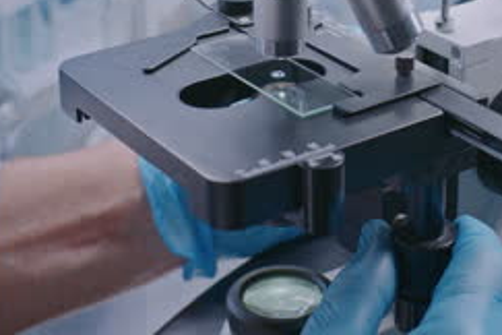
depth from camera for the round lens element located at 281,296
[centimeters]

approx. 70.3 cm

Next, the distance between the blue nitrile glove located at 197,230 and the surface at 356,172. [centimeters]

approx. 17.0 cm

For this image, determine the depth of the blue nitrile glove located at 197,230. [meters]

approx. 0.788 m

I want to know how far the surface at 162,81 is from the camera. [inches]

approx. 26.9 in

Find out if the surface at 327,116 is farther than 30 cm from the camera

yes

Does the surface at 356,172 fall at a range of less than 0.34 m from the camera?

no

